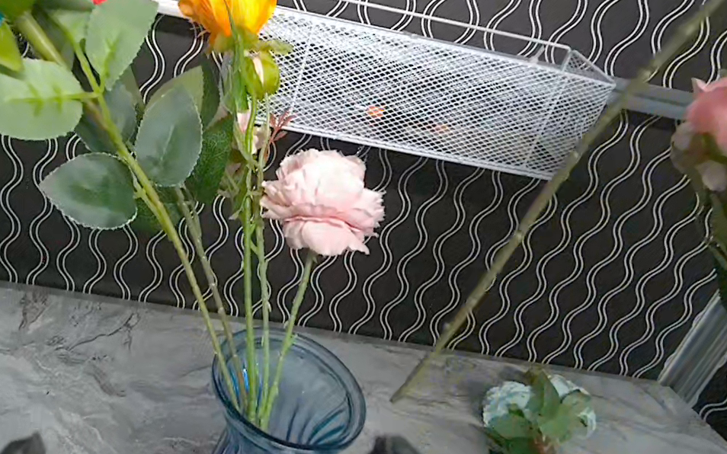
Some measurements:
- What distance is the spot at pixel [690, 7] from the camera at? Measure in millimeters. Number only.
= 755
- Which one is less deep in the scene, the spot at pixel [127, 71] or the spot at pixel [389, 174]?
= spot at pixel [127, 71]
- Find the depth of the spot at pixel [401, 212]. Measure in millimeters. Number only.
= 774
